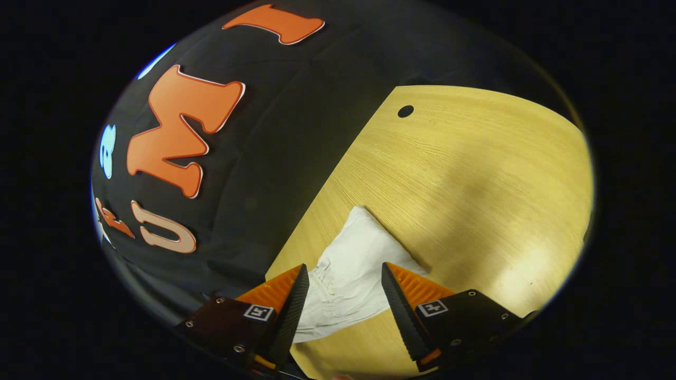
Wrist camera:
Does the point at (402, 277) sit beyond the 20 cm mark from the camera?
No
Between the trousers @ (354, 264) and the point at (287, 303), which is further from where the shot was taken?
The farther one is the trousers @ (354, 264).
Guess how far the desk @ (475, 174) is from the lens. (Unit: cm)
I'd estimate 20.5 cm.
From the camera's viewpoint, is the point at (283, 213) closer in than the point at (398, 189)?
No
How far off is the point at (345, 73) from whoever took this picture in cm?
Roughly 36.5 cm from the viewpoint.
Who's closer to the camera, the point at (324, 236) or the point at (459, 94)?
The nearer one is the point at (459, 94).
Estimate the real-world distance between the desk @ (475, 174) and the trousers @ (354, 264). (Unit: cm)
It's about 30.5 cm.
